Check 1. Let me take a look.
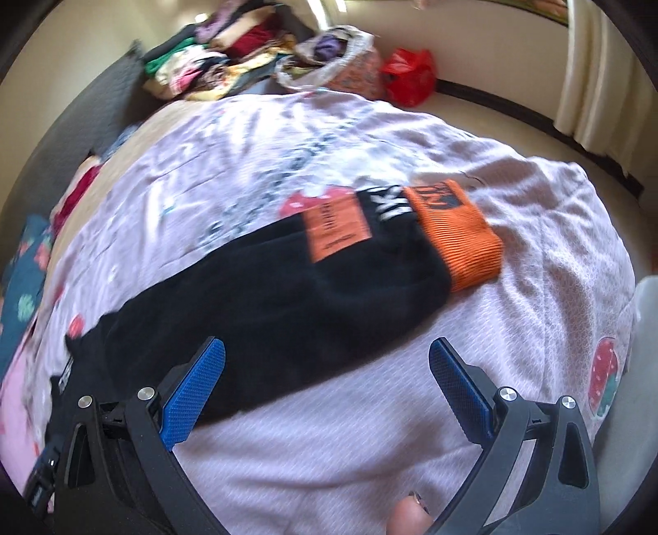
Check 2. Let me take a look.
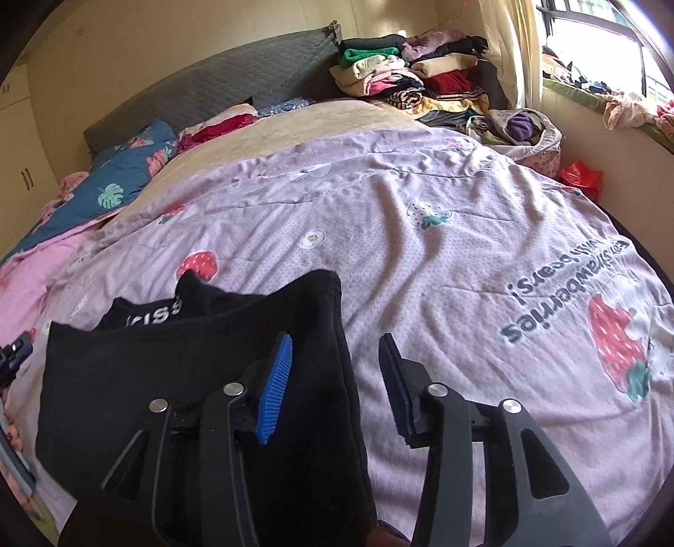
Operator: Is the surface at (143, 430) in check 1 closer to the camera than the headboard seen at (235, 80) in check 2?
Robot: Yes.
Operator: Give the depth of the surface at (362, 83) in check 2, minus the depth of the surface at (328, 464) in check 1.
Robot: 40.5in.
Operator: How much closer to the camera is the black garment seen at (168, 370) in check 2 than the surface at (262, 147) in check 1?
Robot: 4.7in.
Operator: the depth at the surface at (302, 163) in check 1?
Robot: Approx. 9.2in.
